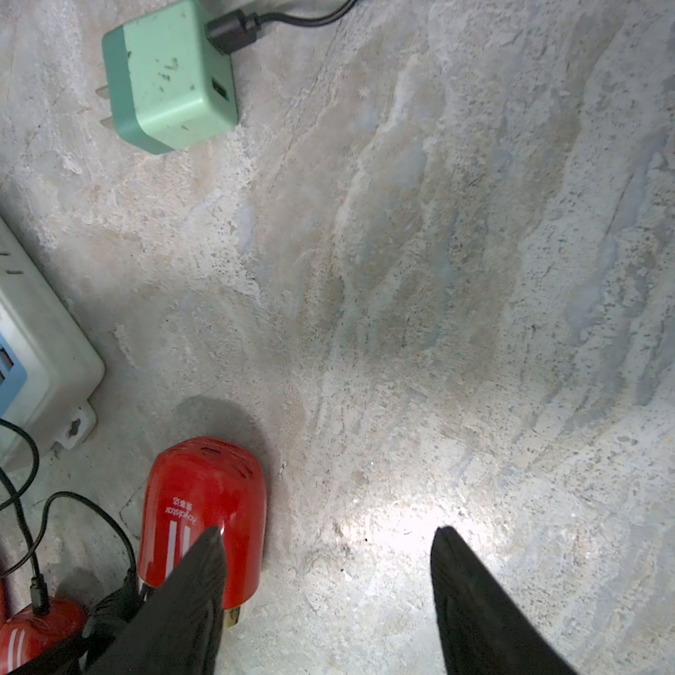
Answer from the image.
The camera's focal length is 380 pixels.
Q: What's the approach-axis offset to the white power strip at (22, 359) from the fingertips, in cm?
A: 9.3 cm or so.
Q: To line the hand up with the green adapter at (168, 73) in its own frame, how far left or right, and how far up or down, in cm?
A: Go 6.2 cm left and 10.7 cm up.
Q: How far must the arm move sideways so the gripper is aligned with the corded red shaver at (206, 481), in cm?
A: Looks like 4.8 cm left.
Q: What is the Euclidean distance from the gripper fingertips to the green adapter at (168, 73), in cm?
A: Looks like 16.7 cm.
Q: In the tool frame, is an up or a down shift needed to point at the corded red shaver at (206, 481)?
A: It's down in the gripper's frame.
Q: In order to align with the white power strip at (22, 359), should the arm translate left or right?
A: For the white power strip at (22, 359), it's left.
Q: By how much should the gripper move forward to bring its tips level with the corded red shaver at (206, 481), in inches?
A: 2.0 in along the approach axis.
